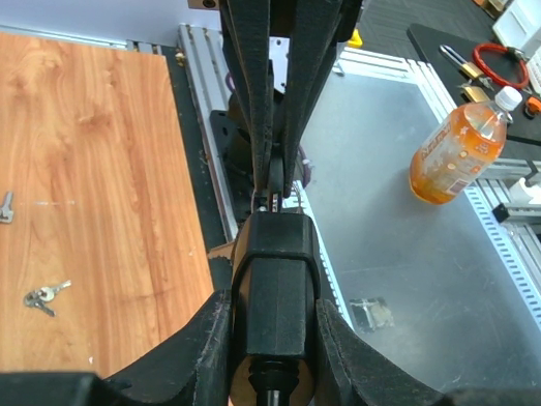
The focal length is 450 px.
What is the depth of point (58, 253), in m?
0.474
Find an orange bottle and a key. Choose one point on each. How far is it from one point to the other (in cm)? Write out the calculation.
Orange bottle: pixel (461, 147), depth ≈ 64.6 cm
Key: pixel (48, 292), depth ≈ 44.7 cm
Difference across the image ≈ 53.4 cm
Depth difference = 64.6 - 44.7 = 19.9 cm
Distance = √(difference across the image² + depth difference²) = √(53.4² + 19.9²) = 57.0 cm
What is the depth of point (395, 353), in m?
0.564
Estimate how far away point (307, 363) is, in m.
0.112
